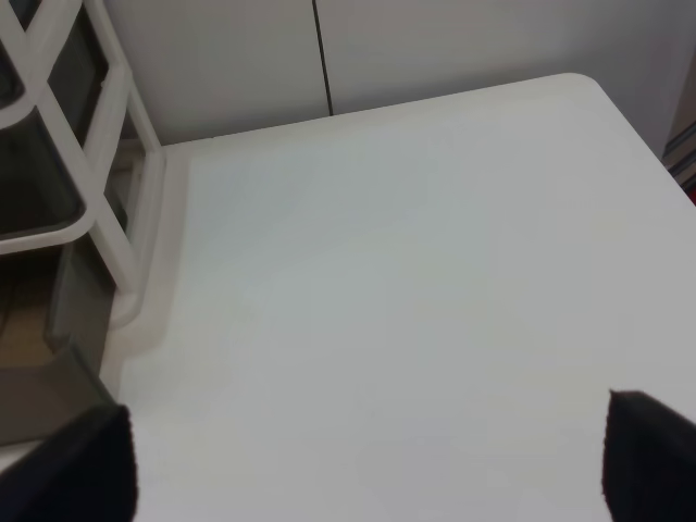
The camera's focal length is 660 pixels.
[request] Of the surface at 467,448 and the surface at 586,297, which is a longer way from the camera? Use a full sentence.
[reply] In this photo, of the surface at 467,448 and the surface at 586,297, the more distant one is the surface at 586,297.
[request] Of the surface at 611,47 and the surface at 69,154, which is a longer way from the camera? Use a full sentence.
[reply] In this photo, of the surface at 611,47 and the surface at 69,154, the more distant one is the surface at 611,47.
[request] Of the surface at 482,40 and the surface at 561,344, which is a longer way from the camera? Use a full sentence.
[reply] In this photo, of the surface at 482,40 and the surface at 561,344, the more distant one is the surface at 482,40.
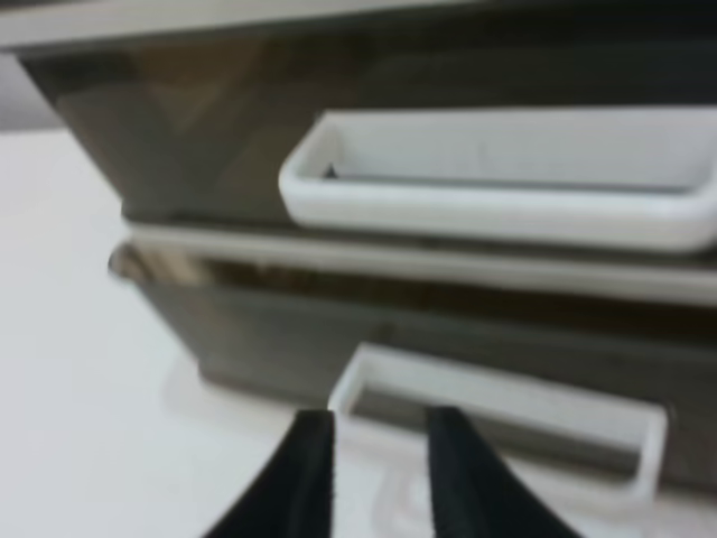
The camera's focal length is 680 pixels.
[request] Of the surface at 613,506 and the surface at 86,464, which is a longer way from the camera? Use a full sentence.
[reply] In this photo, of the surface at 613,506 and the surface at 86,464, the more distant one is the surface at 86,464.
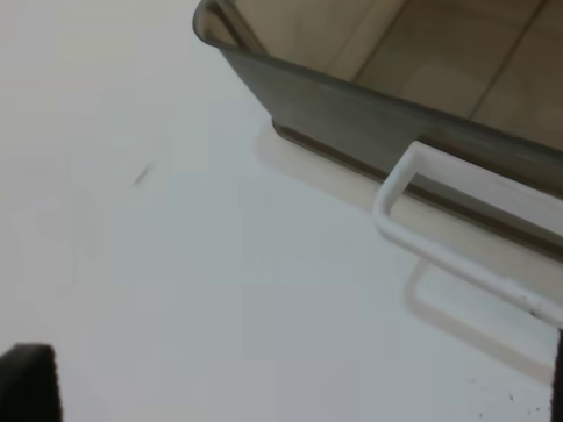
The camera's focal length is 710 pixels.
[request] Of the surface at 158,56 and the surface at 463,362, which is a longer way from the camera? Use a full sentence.
[reply] In this photo, of the surface at 158,56 and the surface at 463,362, the more distant one is the surface at 158,56.
